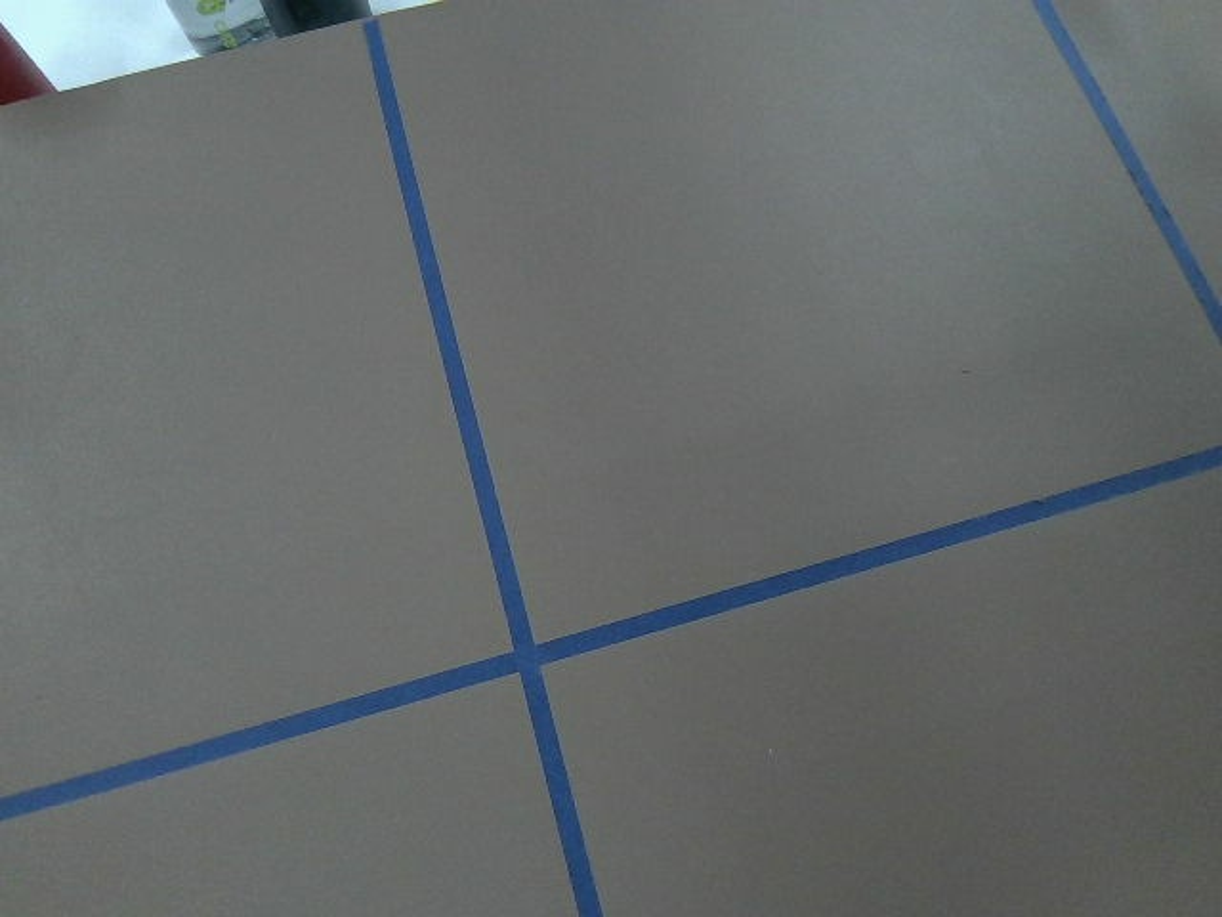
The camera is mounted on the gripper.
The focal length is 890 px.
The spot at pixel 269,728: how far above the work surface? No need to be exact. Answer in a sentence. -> The spot at pixel 269,728 is 0 cm above the work surface.
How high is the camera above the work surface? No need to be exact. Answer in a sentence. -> The camera is 43 cm above the work surface.
